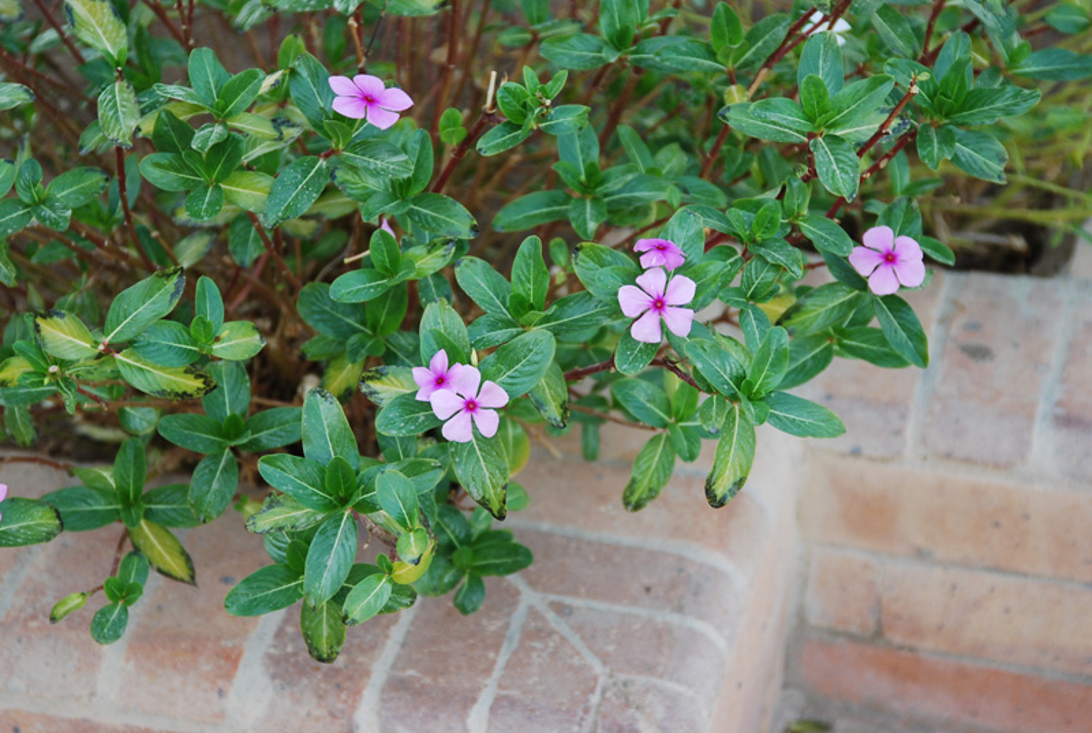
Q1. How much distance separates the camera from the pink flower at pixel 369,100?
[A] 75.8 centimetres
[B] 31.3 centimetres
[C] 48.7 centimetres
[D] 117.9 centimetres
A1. A

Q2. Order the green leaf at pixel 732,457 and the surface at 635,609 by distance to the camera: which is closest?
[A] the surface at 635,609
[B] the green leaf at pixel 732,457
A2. B

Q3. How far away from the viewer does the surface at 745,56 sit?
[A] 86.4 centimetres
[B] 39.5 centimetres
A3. A

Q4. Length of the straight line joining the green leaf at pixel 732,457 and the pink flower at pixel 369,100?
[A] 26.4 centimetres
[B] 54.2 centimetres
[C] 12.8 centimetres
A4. A

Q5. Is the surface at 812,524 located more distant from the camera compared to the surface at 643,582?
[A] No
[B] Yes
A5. B

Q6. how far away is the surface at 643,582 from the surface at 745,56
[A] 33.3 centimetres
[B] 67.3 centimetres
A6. A

